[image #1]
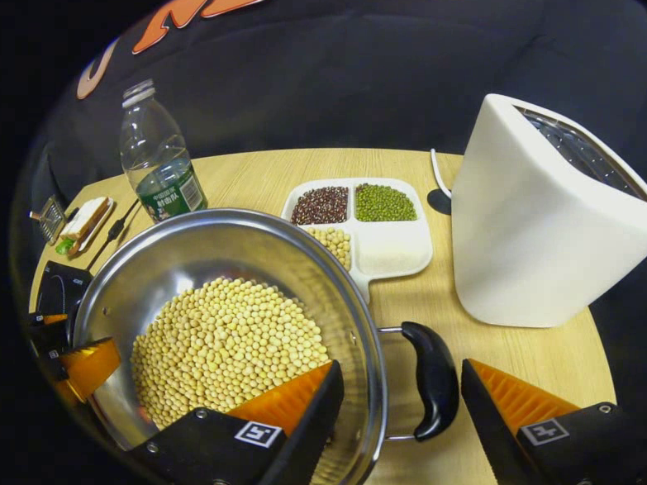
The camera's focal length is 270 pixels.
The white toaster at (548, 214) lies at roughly 9.1 centimetres from the camera.
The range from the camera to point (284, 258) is 18.9 centimetres.
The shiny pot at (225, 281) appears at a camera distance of 21.7 centimetres.
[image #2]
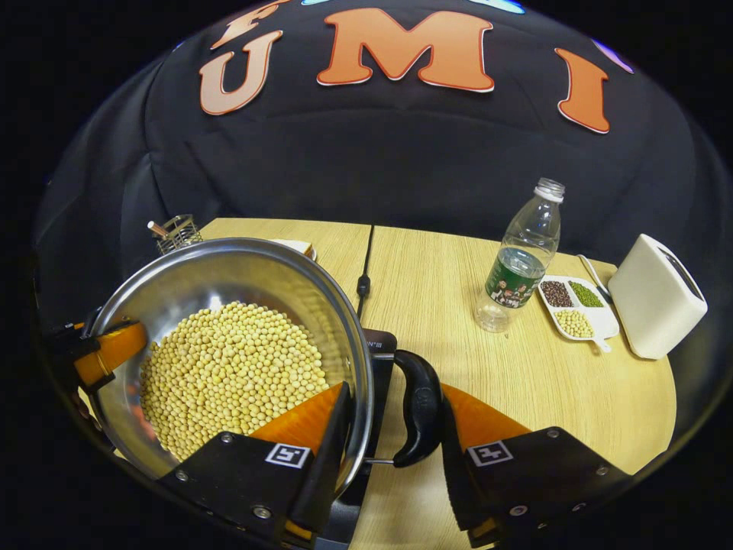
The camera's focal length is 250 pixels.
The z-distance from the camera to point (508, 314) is 26.9 centimetres.
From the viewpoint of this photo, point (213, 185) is 57.3 centimetres away.
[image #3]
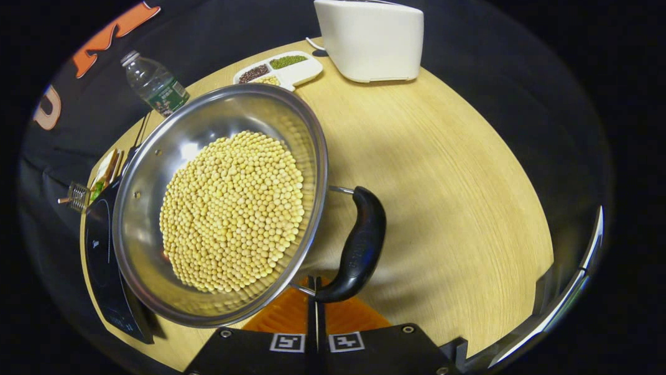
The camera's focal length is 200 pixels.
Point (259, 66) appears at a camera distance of 30.0 centimetres.
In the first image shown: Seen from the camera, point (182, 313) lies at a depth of 19.7 centimetres.
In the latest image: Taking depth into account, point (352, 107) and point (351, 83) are 6.4 centimetres apart.
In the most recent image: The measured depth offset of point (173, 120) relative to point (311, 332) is 10.7 centimetres.
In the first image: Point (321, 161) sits 39.5 centimetres from the camera.
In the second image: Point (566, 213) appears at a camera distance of 46.3 centimetres.
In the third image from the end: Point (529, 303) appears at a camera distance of 13.4 centimetres.
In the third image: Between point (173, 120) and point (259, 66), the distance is 22.1 centimetres.
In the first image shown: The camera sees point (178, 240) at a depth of 19.8 centimetres.
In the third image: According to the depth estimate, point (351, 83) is 24.8 centimetres from the camera.
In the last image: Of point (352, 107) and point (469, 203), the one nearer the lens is point (469, 203).
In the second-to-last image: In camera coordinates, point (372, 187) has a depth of 56.1 centimetres.
